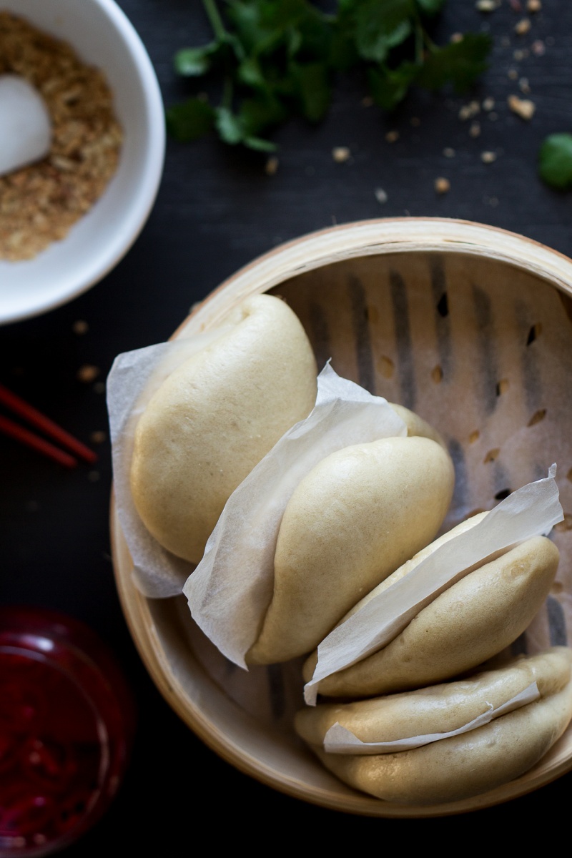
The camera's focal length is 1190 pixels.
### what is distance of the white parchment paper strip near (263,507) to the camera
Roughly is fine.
approximately 17 inches

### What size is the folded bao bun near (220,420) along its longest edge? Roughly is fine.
approximately 4 inches

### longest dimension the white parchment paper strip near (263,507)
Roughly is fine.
approximately 4 inches

